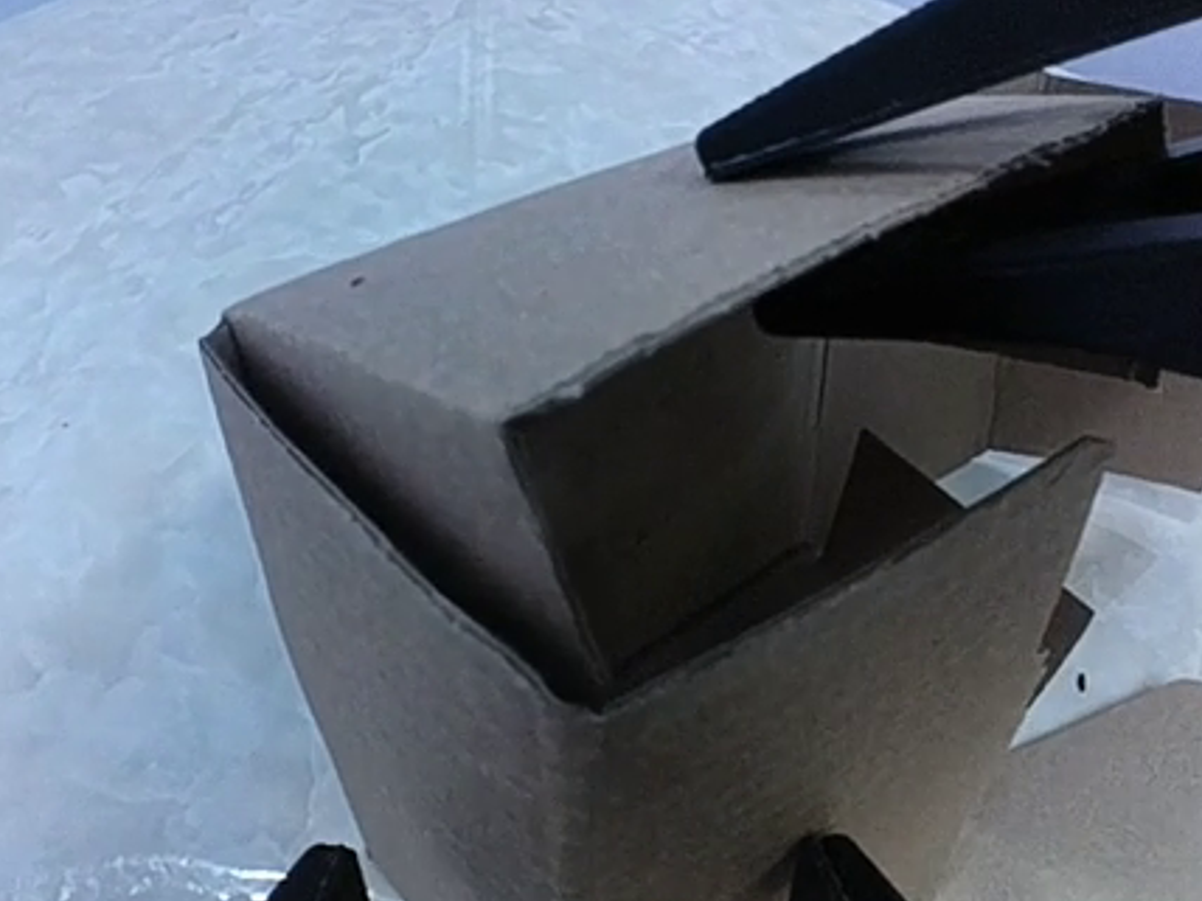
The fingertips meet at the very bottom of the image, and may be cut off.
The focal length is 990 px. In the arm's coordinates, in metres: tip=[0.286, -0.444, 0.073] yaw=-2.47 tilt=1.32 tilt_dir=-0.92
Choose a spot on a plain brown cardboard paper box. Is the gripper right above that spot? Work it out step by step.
Plain brown cardboard paper box: pixel (591, 745)
Spot straight below the gripper: (576, 885)
Offset right in the image ≈ -0.002 m
Offset up in the image ≈ -0.005 m (as if seen from straight overhead; perspective puts the point's pixel above the landing spot)
Image right, in the arm's axes = (cos(yaw), sin(yaw)) = (cos(-2.47), sin(-2.47)) = (-0.783, -0.622)
Image up, in the arm's axes = (-sin(yaw), cos(yaw)) = (0.622, -0.783)
Move = offset right × image right + offset up × image up = -0.002 × (-0.783, -0.622) + (-0.005) × (0.622, -0.783) = (-0.002, 0.005) m
Target = tip + move = (0.286, -0.444) + (-0.002, 0.005) = (0.284, -0.439) m
Length of the move = √((-0.002)² + 0.005²) = 0.005 m
Lined up (within 0.02 m)? 0.005 < 0.02, so yes
